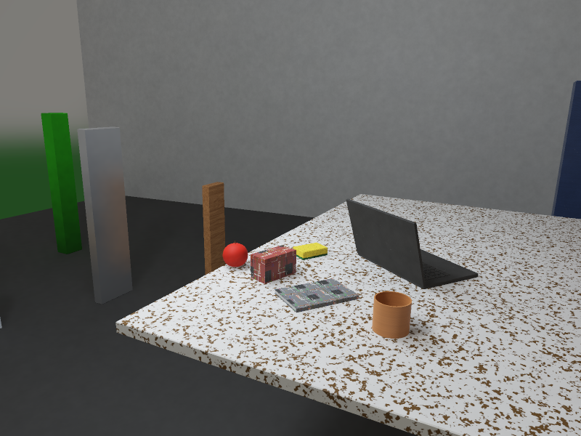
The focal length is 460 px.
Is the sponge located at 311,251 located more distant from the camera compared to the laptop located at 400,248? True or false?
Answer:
true
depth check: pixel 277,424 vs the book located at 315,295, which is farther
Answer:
pixel 277,424
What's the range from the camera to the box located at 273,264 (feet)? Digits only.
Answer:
4.2
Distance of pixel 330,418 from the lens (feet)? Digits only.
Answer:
6.3
